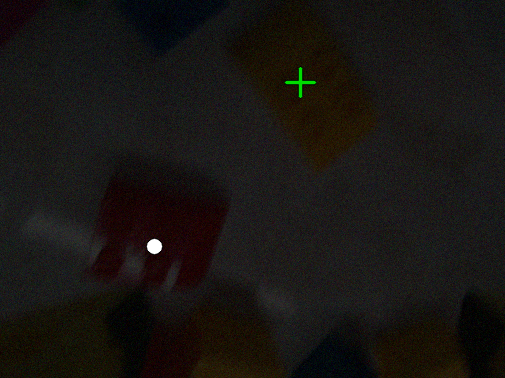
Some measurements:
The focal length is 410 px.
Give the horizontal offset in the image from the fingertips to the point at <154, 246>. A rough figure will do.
Left 54 millimeters

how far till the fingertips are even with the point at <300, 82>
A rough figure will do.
76 millimeters

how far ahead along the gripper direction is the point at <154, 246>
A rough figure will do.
48 millimeters

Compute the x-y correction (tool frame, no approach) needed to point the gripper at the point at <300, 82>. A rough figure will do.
Left 2 millimeters, up 33 millimeters

